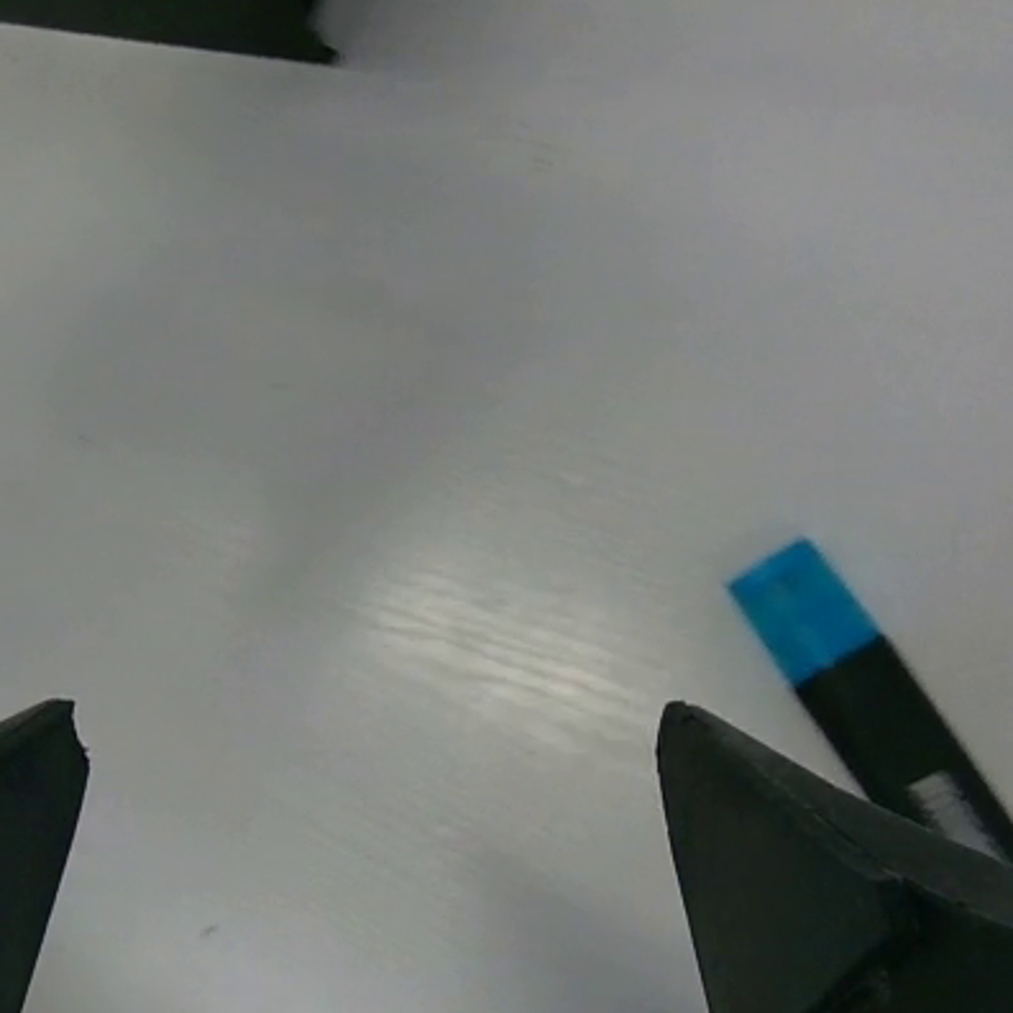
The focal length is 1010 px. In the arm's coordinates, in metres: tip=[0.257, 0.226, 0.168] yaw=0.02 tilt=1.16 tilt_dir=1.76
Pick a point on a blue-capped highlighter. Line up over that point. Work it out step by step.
Blue-capped highlighter: pixel (848, 671)
Spot straight below the gripper: (572, 795)
Gap right in the picture ≈ 0.075 m
Gap up in the picture ≈ 0.028 m
Picture right, in the arm's axes = (cos(yaw), sin(yaw)) = (cos(0.02), sin(0.02)) = (1.000, 0.020)
Picture up, in the arm's axes = (-sin(yaw), cos(yaw)) = (-0.020, 1.000)
Move = gap right × picture right + gap up × picture up = 0.075 × (1.000, 0.020) + 0.028 × (-0.020, 1.000) = (0.074, 0.030) m
New position = tip + move = (0.257, 0.226) + (0.074, 0.030) = (0.331, 0.256) m
Length of the move = √(0.074² + 0.030²) = 0.080 m
Lined up already (within 0.02 m)? 0.080 ≥ 0.02, so no
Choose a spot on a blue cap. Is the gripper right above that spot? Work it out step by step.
Blue cap: pixel (789, 594)
Spot straight below the gripper: (572, 795)
Gap right in the picture ≈ 0.062 m
Gap up in the picture ≈ 0.049 m
Picture right, in the arm's axes = (cos(yaw), sin(yaw)) = (cos(0.02), sin(0.02)) = (1.000, 0.020)
Picture up, in the arm's axes = (-sin(yaw), cos(yaw)) = (-0.020, 1.000)
Move = gap right × picture right + gap up × picture up = 0.062 × (1.000, 0.020) + 0.049 × (-0.020, 1.000) = (0.061, 0.050) m
New position = tip + move = (0.257, 0.226) + (0.061, 0.050) = (0.318, 0.276) m
Length of the move = √(0.061² + 0.050²) = 0.079 m
Lined up (within 0.02 m)? 0.079 ≥ 0.02, so no
